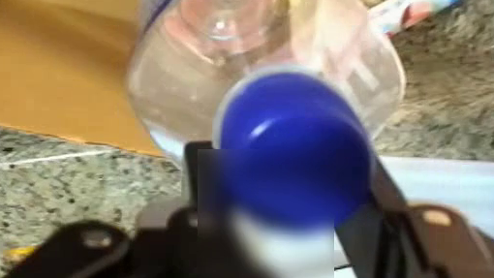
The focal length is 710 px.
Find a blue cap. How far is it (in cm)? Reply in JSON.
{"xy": [293, 141], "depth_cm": 14.3}
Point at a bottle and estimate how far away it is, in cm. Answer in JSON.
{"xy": [302, 88], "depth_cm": 15.1}
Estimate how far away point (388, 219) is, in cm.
13.6
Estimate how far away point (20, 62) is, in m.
0.617
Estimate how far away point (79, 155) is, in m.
0.708
